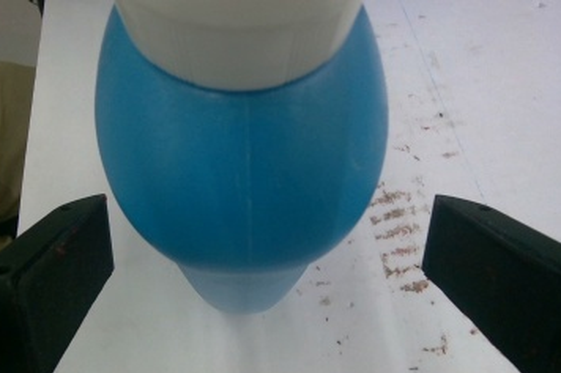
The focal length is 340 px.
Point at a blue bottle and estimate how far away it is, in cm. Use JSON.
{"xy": [240, 172], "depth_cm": 4.7}
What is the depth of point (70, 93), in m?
0.26
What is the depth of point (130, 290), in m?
0.20
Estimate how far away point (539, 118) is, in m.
0.24
